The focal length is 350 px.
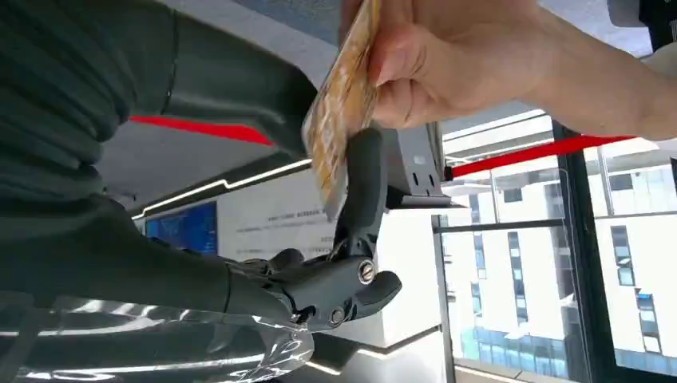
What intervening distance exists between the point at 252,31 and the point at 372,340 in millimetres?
2541

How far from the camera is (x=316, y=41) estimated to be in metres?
1.982

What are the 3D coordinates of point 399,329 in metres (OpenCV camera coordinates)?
(0.541, 1.211, 3.083)

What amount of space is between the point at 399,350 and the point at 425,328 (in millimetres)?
440

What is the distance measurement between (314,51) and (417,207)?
4.423ft

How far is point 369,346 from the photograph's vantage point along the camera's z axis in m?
3.015

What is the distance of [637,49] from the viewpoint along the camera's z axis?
96.82 inches

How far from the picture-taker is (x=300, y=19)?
1.771m

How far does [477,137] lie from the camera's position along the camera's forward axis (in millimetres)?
3643

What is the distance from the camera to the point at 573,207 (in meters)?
2.848

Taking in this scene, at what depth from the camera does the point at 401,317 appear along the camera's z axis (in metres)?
3.129

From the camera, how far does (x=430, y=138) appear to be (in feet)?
4.753

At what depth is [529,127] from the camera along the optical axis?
11.041 feet

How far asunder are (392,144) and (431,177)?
214mm

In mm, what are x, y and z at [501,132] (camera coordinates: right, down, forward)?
(1662, -626, 3515)

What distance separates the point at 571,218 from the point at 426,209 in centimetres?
231.3

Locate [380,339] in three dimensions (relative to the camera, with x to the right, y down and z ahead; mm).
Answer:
(354, 1250, 2955)

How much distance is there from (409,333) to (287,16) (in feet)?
9.054
